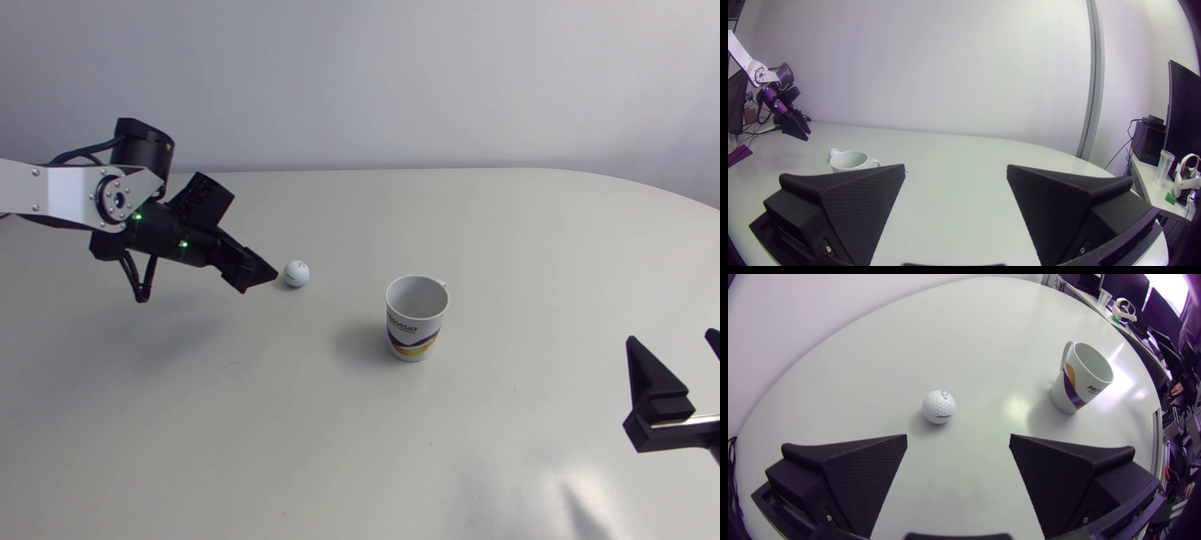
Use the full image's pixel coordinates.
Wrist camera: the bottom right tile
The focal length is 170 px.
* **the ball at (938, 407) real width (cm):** 4.2
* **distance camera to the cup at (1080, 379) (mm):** 180
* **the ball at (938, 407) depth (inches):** 7.8
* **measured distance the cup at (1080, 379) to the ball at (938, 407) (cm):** 19.2
